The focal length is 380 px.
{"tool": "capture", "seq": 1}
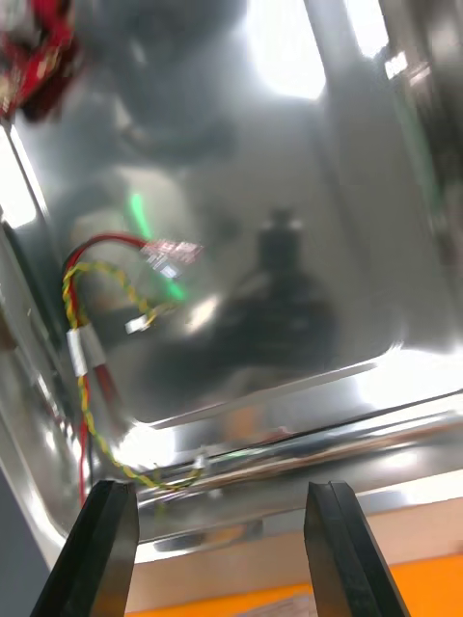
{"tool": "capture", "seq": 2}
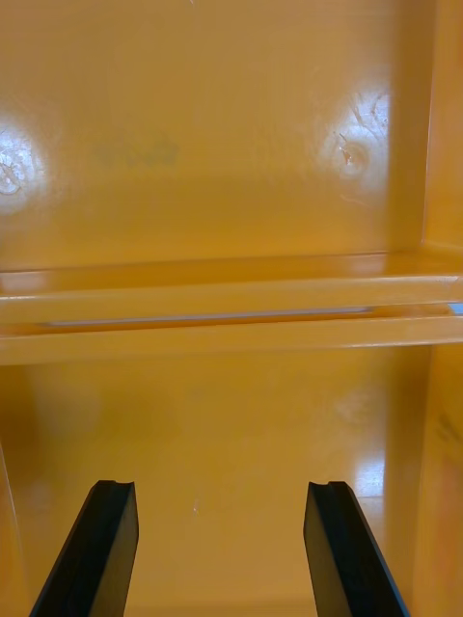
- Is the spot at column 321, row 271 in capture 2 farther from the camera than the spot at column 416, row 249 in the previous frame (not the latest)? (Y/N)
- Y
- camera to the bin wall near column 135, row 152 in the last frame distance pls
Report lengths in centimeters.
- 22.4 centimetres
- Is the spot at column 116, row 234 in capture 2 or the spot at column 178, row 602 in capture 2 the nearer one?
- The spot at column 116, row 234 in capture 2
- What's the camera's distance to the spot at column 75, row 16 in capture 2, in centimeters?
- 20.7 centimetres
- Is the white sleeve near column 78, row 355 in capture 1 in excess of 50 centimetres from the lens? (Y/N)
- N
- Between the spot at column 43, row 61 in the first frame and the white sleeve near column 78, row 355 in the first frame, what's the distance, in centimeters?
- 14.4 centimetres
